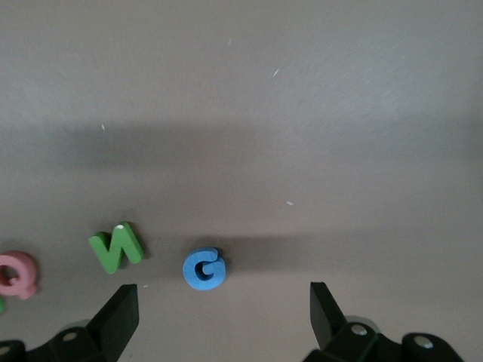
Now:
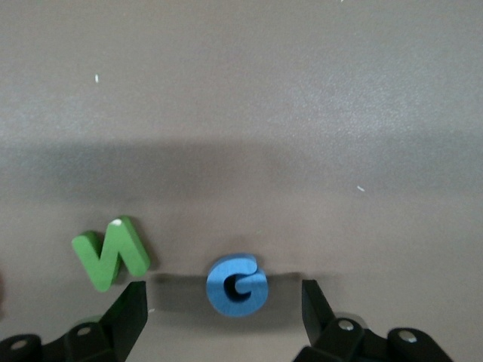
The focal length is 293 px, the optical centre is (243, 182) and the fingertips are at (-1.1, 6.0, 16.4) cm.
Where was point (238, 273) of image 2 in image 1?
[204, 260]
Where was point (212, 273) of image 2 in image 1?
[186, 260]
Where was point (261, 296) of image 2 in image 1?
[220, 275]
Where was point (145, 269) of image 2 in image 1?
[140, 258]
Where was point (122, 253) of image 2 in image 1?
[124, 247]
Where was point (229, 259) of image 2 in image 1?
[198, 251]
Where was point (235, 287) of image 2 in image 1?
[203, 270]
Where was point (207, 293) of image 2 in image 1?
[183, 274]
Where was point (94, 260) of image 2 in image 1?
[105, 252]
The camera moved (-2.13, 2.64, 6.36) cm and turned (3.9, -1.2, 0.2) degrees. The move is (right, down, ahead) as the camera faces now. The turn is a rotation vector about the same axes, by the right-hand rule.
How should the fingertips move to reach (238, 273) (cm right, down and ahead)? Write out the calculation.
Match in image 1: (204, 260)
Lens distortion: small
Corrected for the turn = (204, 260) rotated by (-3.9, 1.2, -0.2) degrees = (210, 282)
Disparity in x = 210 - 238 = -28 px
Pixels from centre = 210 - 243 = -33 px
Depth = (focal length * move right - pixels from centre * move ahead) / disparity = (293 * (-2.13) - (-33) * 6.36) / (-28) = (-624.09 - (-209.88)) / (-28) = -414.21 / (-28) = 14.8 cm
Right of the camera = (x - centre x) * depth / focal length = (238 - 243) * 14.8 / 293 = -0.3 cm
Down from the camera = (y - centre y) * depth / focal length = (273 - 182) * 14.8 / 293 = 4.6 cm
From the fingertips = (right, down, depth) - fingertips = (-0.3, 4.6, 14.8) - (-1.1, 6.0, 16.4) = (0.8, -1.4, -1.6) cm
Would closing now pinch that exact spot? maybe
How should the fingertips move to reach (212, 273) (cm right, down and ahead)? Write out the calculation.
Match in image 1: (186, 260)
Lens distortion: small
Corrected for the turn = (186, 260) rotated by (-3.9, 1.2, -0.2) degrees = (192, 282)
Disparity in x = 192 - 212 = -20 px
Pixels from centre = 192 - 243 = -51 px
Depth = (focal length * move right - pixels from centre * move ahead) / disparity = (293 * (-2.13) - (-51) * 6.36) / (-20) = (-624.09 - (-324.36)) / (-20) = -299.73 / (-20) = 15.0 cm
Right of the camera = (x - centre x) * depth / focal length = (212 - 243) * 15.0 / 293 = -1.6 cm
Down from the camera = (y - centre y) * depth / focal length = (273 - 182) * 15.0 / 293 = 4.7 cm
From the fingertips = (right, down, depth) - fingertips = (-1.6, 4.7, 15.0) - (-1.1, 6.0, 16.4) = (-0.5, -1.3, -1.4) cm
Would closing now pinch that exact spot? maybe
